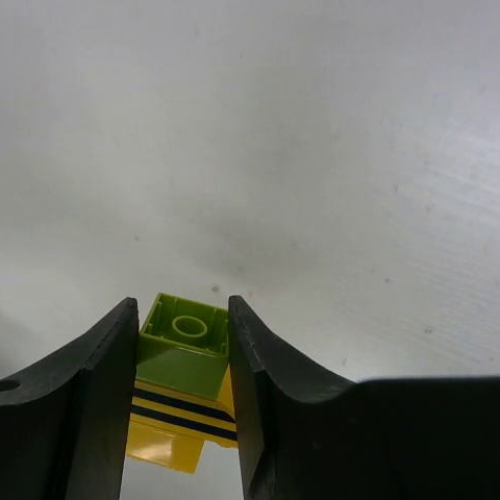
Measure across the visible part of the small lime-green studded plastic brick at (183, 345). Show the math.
Physical span ≈ 3.5 cm
Opposite edges: (173, 389), (195, 302)
Span in the image = √((195 - 173)² + (389 - 302)²) = 90 px
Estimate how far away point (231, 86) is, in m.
0.26
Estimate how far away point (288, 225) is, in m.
0.25
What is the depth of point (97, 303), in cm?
31.3
